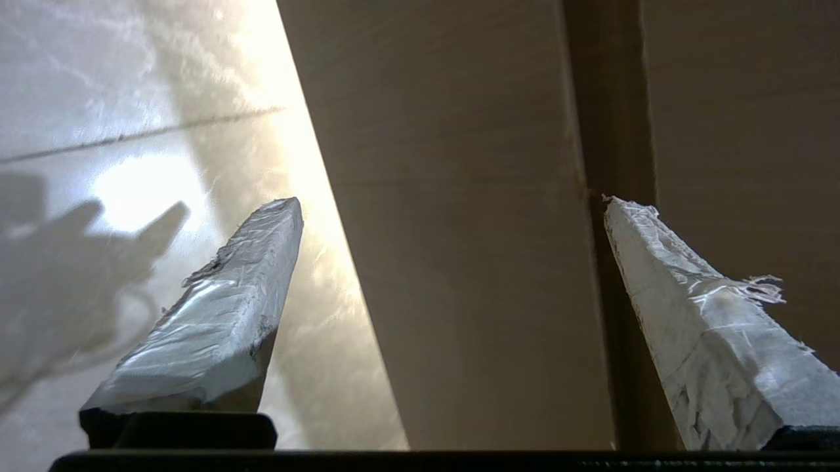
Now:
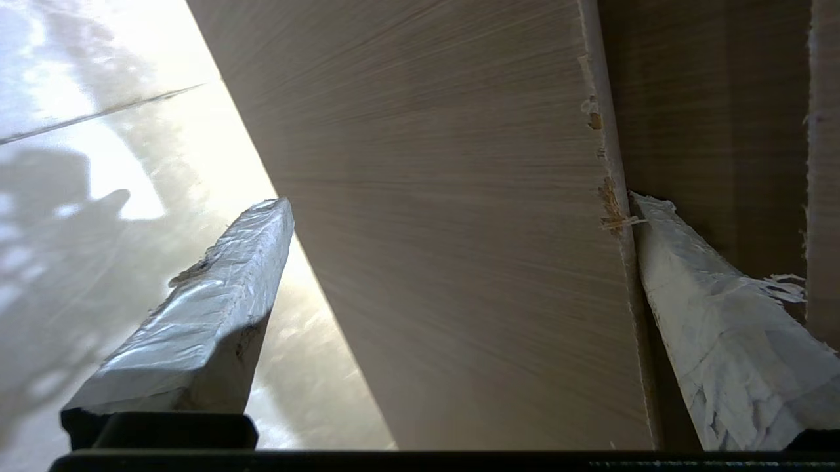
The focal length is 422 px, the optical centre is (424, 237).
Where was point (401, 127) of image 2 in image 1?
[452, 153]
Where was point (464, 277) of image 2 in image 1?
[480, 250]
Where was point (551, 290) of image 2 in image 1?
[535, 252]
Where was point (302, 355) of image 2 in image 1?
[313, 348]
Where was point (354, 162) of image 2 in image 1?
[413, 174]
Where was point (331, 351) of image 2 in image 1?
[337, 347]
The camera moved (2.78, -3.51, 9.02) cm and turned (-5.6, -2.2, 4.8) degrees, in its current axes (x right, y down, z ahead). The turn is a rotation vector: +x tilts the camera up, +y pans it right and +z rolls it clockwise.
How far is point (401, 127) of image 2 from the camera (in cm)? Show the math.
Same point in image 1: (452, 153)
Lens distortion: small
Without the rotation = (452, 153) rotated by (5.6, 2.2, -4.8) degrees = (460, 106)
Disparity in x = 460 - 401 = 59 px
Pixels from centre = 460 - 424 = 36 px
Depth = (focal length * move right - pixels from centre * move ahead) / disparity = (422 * 2.78 - 36 * 9.02) / 59 = (1173.16 - 324.72) / 59 = 848.44 / 59 = 14.4 cm
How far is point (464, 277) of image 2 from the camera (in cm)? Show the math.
Same point in image 1: (480, 250)
Lens distortion: small
Without the rotation = (480, 250) rotated by (5.6, 2.2, -4.8) degrees = (496, 203)
Disparity in y = 203 - 277 = -74 px
Pixels from centre = 203 - 237 = -34 px
Depth = (focal length * move down - pixels from centre * move ahead) / disparity = (422 * (-3.51) - (-34) * 9.02) / (-74) = (-1481.22 - (-306.68)) / (-74) = -1174.54 / (-74) = 15.9 cm
